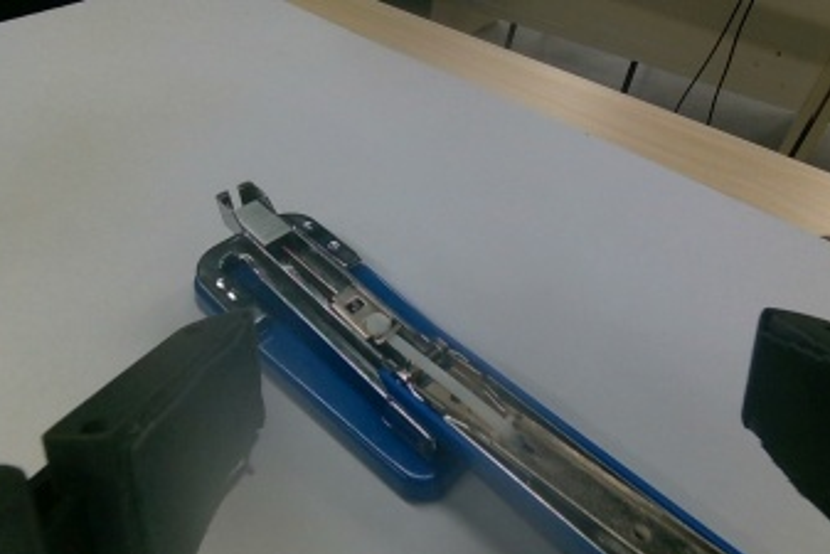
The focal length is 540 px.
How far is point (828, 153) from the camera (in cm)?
122.1
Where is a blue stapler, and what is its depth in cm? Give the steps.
Position in the image: (424, 412)
Edges: (414, 499), (506, 381)
Size in the image = √((506 - 414)² + (499 - 381)²) = 150 px
True size ≈ 4.6 cm
Depth = focal length × true size / size in the image = 540 × 4.6 / 150 = 16.6 cm
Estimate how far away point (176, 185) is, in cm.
26.5
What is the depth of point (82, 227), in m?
0.241
